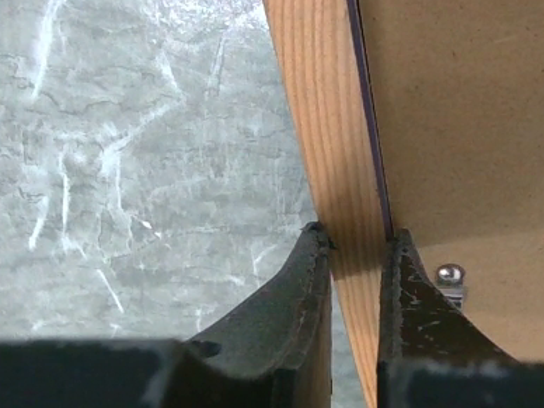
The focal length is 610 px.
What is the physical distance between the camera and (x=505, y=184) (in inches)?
5.37

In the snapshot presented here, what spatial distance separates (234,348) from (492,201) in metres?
0.086

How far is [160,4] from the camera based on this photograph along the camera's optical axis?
132mm

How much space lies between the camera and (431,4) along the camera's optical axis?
114 mm

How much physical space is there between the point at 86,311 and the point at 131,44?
0.105 meters

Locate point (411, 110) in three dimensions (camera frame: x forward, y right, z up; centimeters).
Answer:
(13.0, 3.1, 2.1)

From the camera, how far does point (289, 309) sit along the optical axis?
0.310ft

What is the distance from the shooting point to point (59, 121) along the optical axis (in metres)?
0.160

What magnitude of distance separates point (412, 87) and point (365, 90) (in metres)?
0.010

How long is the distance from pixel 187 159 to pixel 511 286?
92 mm

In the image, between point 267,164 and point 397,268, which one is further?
point 267,164

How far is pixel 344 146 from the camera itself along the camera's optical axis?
137 millimetres

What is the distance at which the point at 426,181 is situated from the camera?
141mm

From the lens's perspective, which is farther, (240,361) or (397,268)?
(397,268)

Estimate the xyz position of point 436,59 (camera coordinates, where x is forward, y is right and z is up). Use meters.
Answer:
(0.121, 0.034, 0.030)

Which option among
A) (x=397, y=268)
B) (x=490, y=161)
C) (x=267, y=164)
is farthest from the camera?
(x=267, y=164)

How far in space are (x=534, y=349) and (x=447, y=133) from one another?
3.17 inches

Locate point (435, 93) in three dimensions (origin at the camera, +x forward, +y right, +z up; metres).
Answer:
(0.126, 0.035, 0.024)

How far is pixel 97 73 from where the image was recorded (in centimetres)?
14.8

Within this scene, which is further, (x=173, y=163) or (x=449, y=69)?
(x=173, y=163)

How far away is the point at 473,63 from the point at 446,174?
2.9cm

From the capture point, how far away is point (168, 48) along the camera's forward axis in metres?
0.139

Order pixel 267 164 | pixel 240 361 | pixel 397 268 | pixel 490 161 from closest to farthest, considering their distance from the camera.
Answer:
pixel 240 361
pixel 397 268
pixel 490 161
pixel 267 164
